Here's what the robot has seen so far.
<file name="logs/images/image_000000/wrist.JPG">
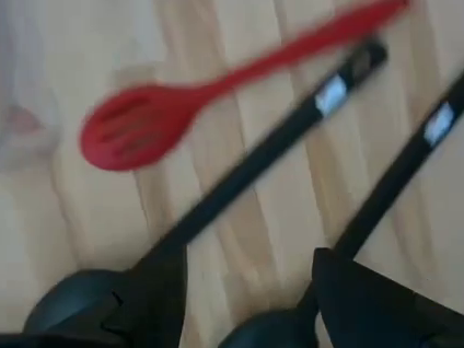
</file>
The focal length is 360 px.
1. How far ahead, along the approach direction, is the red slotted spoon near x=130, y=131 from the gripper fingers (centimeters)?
15.0 cm in the pointing direction.
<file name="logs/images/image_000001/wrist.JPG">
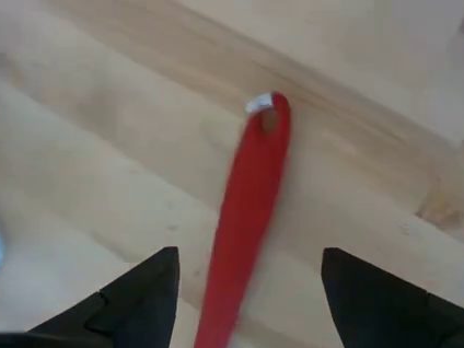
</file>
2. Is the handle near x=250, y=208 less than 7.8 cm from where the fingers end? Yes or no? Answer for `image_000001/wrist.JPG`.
yes
